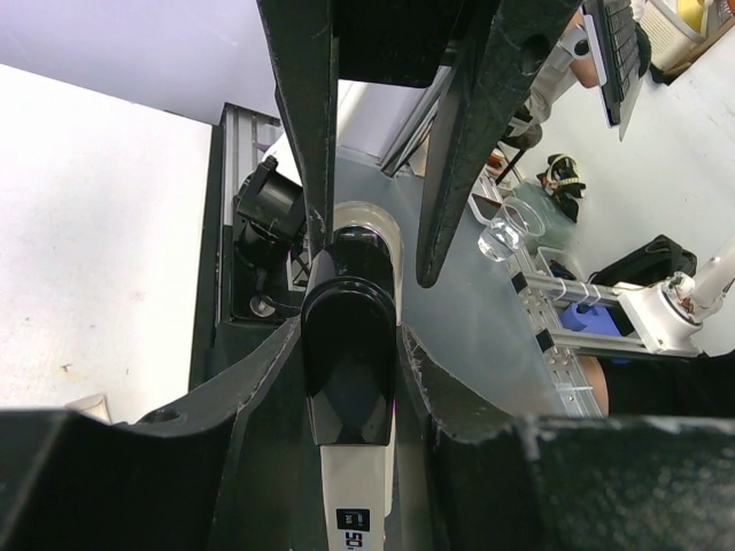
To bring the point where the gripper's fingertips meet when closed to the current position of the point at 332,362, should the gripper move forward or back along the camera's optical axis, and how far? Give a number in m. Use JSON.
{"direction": "back", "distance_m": 0.018}

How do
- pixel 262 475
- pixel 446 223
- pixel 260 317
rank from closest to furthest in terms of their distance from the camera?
pixel 262 475 → pixel 446 223 → pixel 260 317

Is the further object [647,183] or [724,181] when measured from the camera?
[647,183]

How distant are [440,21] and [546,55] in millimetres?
39

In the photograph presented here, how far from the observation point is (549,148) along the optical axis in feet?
8.526

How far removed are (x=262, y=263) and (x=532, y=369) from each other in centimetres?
43.9

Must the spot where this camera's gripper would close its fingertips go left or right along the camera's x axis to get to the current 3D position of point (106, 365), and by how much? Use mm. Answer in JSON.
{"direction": "left", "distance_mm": 238}

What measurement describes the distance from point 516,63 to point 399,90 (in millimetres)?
670

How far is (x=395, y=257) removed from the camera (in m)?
0.173

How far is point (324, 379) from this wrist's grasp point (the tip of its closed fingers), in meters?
0.020

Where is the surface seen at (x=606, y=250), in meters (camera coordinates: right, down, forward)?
(1.210, -0.149, 2.245)

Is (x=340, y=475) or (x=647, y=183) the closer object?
(x=340, y=475)

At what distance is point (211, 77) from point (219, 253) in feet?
1.016

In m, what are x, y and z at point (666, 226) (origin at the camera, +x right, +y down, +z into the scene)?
(1.357, -0.243, 2.010)

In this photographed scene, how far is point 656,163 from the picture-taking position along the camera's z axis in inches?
81.84

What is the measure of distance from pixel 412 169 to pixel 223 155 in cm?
35.8

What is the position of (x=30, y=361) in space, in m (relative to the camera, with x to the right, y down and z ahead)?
(-0.296, 0.071, 0.394)

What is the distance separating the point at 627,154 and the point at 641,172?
12.9cm

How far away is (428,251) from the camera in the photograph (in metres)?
0.150

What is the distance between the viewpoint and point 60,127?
1.829ft

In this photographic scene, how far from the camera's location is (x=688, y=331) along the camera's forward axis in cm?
82.9

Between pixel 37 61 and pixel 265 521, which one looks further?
pixel 37 61

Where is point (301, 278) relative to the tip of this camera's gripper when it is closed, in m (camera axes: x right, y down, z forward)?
(-0.076, -0.020, 0.427)

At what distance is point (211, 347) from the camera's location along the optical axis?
18.97 inches

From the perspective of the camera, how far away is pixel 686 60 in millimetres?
1993

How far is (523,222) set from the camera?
0.789 m

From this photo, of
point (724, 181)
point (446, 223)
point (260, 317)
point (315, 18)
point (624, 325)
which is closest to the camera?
point (315, 18)
